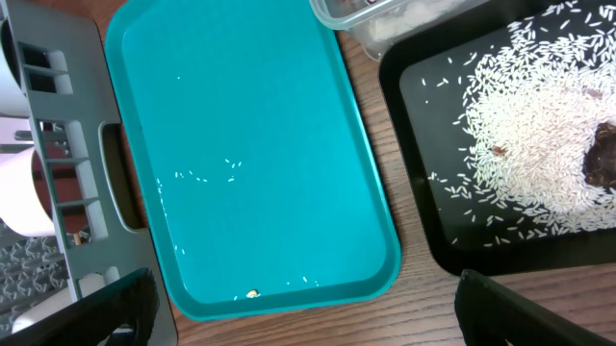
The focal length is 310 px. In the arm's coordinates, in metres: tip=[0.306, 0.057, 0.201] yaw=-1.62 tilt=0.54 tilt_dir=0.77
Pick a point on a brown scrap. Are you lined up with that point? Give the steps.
Brown scrap: pixel (601, 158)
Where the gripper would land: (398, 194)
Error right in the picture ≈ 0.140 m
Error up in the picture ≈ 0.035 m
Picture right, in the arm's axes = (cos(yaw), sin(yaw)) = (cos(-1.62), sin(-1.62)) = (-0.049, -0.999)
Picture up, in the arm's axes = (-sin(yaw), cos(yaw)) = (0.999, -0.049)
Move = error right × picture right + error up × picture up = 0.140 × (-0.049, -0.999) + 0.035 × (0.999, -0.049) = (0.028, -0.142) m
New position = tip + move = (0.306, 0.057) + (0.028, -0.142) = (0.334, -0.085) m
Length of the move = √(0.028² + (-0.142)²) = 0.145 m
Lined up (within 0.02 m)? 0.145 ≥ 0.02, so no
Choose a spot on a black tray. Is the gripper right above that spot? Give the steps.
Black tray: pixel (452, 221)
Where the gripper would land: (398, 194)
Error right in the picture ≈ 0.046 m
Error up in the picture ≈ -0.021 m
Picture right, in the arm's axes = (cos(yaw), sin(yaw)) = (cos(-1.62), sin(-1.62)) = (-0.049, -0.999)
Picture up, in the arm's axes = (-sin(yaw), cos(yaw)) = (0.999, -0.049)
Move = error right × picture right + error up × picture up = 0.046 × (-0.049, -0.999) + (-0.021) × (0.999, -0.049) = (-0.023, -0.045) m
New position = tip + move = (0.306, 0.057) + (-0.023, -0.045) = (0.283, 0.012) m
Length of the move = √((-0.023)² + (-0.045)²) = 0.051 m
Lined up (within 0.02 m)? 0.051 ≥ 0.02, so no
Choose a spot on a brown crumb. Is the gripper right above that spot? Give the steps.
Brown crumb: pixel (252, 294)
Where the gripper would land: (398, 194)
Error right in the picture ≈ -0.158 m
Error up in the picture ≈ -0.126 m
Picture right, in the arm's axes = (cos(yaw), sin(yaw)) = (cos(-1.62), sin(-1.62)) = (-0.049, -0.999)
Picture up, in the arm's axes = (-sin(yaw), cos(yaw)) = (0.999, -0.049)
Move = error right × picture right + error up × picture up = -0.158 × (-0.049, -0.999) + (-0.126) × (0.999, -0.049) = (-0.118, 0.164) m
New position = tip + move = (0.306, 0.057) + (-0.118, 0.164) = (0.188, 0.221) m
Length of the move = √((-0.118)² + 0.164²) = 0.202 m
Lined up (within 0.02 m)? 0.202 ≥ 0.02, so no
